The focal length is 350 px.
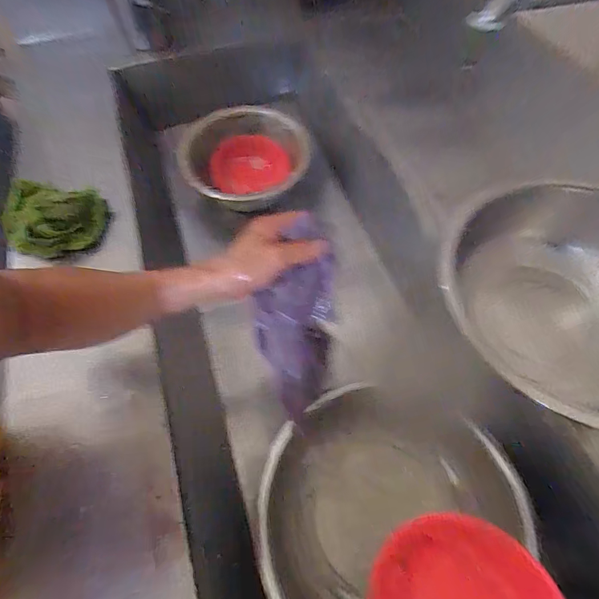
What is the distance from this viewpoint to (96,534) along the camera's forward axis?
40.0 centimetres

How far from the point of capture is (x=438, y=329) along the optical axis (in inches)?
23.46

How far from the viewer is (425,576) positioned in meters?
0.364

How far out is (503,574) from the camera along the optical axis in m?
0.338

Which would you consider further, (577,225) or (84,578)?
(577,225)

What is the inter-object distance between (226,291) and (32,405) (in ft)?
1.009

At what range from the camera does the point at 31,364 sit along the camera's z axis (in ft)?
1.534

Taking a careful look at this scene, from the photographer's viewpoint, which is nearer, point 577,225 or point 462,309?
point 577,225

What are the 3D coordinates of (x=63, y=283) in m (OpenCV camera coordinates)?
(-0.250, -0.017, 0.369)

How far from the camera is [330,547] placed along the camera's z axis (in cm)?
51.1

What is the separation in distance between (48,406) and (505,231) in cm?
68.0

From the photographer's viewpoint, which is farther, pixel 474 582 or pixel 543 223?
pixel 543 223

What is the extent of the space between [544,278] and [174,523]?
23.31 inches

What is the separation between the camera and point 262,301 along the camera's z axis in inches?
15.88

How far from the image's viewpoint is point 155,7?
71.1 cm

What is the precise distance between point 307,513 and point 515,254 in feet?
1.645

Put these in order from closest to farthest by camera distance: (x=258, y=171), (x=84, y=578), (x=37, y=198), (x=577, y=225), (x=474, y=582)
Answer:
(x=474, y=582)
(x=84, y=578)
(x=577, y=225)
(x=37, y=198)
(x=258, y=171)

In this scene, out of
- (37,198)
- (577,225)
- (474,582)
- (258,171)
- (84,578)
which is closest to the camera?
(474,582)

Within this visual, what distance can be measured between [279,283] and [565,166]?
639 millimetres

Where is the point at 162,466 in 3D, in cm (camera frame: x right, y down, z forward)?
(-17.1, 20.9, 43.6)

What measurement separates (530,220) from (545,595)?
0.436 m

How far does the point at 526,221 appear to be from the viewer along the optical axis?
0.501m

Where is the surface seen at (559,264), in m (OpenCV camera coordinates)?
(0.367, -0.050, 0.492)
